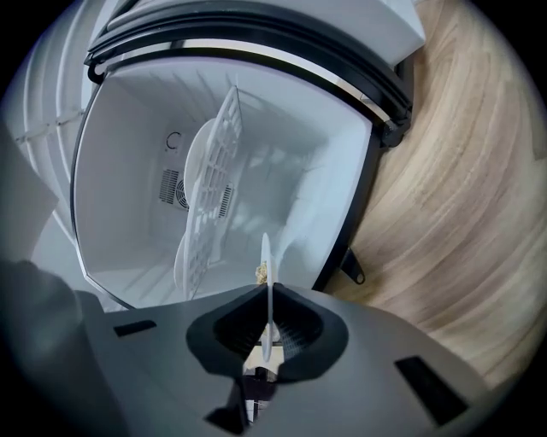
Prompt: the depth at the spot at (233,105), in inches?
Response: About 5.3in.

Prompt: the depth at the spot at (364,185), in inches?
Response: About 5.3in.

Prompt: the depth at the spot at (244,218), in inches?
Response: About 13.2in.

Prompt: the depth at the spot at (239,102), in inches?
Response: About 5.8in.

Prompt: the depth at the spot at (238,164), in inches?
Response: About 11.8in.

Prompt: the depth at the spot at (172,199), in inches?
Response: About 11.5in.

